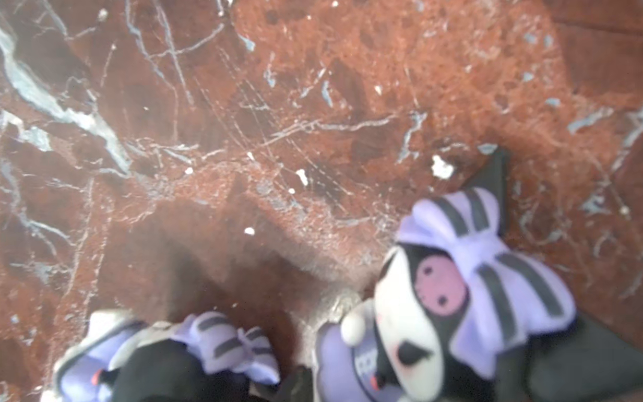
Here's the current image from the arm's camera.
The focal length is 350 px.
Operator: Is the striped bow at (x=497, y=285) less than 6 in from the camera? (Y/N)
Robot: Y
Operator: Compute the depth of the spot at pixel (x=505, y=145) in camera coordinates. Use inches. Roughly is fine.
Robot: about 3 in
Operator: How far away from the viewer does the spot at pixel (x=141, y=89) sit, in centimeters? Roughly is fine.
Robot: about 14 cm
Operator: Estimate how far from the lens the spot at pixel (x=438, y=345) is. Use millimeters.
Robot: about 61 mm
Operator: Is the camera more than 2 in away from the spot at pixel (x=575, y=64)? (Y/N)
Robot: Y
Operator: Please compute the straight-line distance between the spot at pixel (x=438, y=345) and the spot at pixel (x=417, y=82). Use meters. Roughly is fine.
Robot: about 0.06 m
